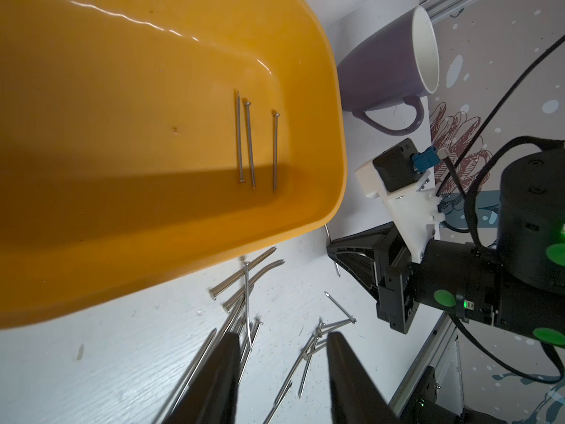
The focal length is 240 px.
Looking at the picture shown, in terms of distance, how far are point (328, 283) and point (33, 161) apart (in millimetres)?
274

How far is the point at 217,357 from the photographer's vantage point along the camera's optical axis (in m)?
0.080

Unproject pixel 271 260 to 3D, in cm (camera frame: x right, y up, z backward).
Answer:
(-1.0, -4.4, -23.5)

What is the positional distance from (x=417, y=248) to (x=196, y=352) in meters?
0.199

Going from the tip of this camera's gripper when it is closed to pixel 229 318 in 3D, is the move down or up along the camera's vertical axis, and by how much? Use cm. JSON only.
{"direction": "down", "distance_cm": 3.6}

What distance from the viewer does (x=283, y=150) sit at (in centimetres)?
24.4

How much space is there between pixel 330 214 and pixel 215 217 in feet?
0.305

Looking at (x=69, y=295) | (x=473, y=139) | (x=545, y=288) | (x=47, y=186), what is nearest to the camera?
(x=69, y=295)

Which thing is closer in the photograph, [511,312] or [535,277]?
[535,277]

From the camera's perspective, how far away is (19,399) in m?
0.125

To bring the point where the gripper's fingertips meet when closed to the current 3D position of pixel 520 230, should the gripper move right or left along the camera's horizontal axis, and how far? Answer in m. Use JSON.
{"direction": "right", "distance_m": 0.146}

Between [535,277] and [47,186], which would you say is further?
[535,277]

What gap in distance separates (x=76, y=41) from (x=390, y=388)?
54.0cm

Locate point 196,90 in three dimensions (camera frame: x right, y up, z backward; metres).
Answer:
(-0.067, 0.089, -0.185)

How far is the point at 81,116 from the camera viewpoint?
0.140 m

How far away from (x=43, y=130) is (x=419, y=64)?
1.122 ft

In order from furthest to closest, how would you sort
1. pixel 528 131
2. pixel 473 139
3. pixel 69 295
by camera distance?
pixel 473 139
pixel 528 131
pixel 69 295

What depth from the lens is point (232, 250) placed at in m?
0.133

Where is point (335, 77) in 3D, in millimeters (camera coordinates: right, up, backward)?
(46, 108, -201)

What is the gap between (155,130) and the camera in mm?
166

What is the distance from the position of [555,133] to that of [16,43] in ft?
2.524

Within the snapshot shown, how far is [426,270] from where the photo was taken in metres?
0.208

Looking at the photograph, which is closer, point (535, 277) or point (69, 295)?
point (69, 295)

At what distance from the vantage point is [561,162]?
0.476 feet

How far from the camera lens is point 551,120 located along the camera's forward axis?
0.465m

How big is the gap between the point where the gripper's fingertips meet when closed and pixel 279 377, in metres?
0.178

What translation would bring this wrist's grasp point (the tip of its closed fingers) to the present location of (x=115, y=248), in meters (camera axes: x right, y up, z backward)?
(-0.104, 0.028, -0.052)
